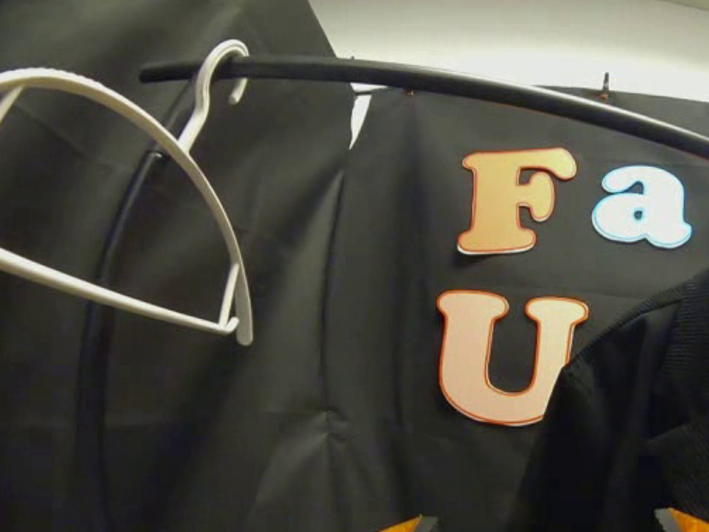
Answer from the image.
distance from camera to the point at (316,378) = 101.6cm
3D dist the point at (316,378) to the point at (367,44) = 152.1cm
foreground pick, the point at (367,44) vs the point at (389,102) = the point at (389,102)
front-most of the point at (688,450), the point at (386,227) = the point at (688,450)
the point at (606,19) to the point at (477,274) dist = 148.3cm
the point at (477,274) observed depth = 98.6cm
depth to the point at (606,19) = 144.1cm
